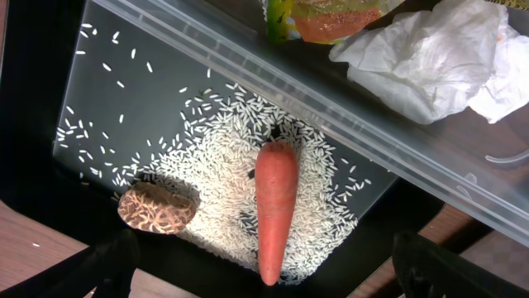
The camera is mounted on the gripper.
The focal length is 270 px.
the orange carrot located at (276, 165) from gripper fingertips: 8.5 cm
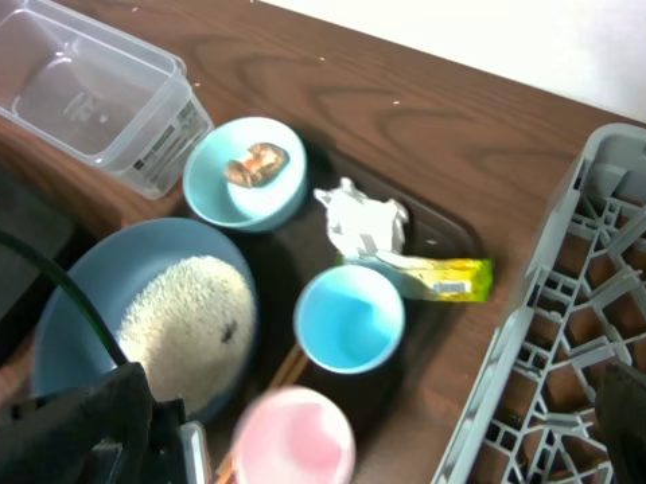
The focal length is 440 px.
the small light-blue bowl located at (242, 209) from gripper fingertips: 39.2 cm
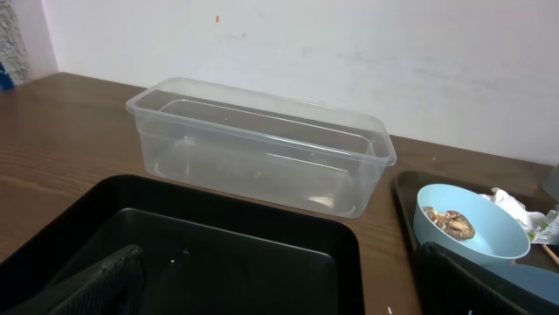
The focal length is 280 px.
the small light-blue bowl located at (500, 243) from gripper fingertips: 35.2 cm
